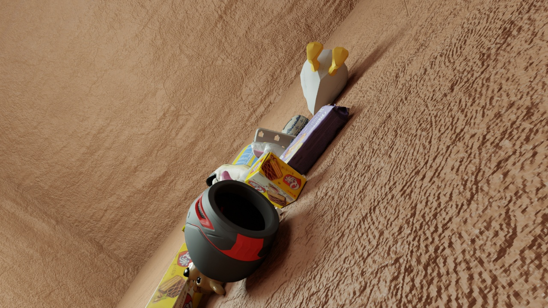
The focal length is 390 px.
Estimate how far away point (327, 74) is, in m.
1.143
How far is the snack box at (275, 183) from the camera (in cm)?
86.7
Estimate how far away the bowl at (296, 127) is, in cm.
125.0
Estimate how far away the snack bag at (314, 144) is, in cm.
93.2
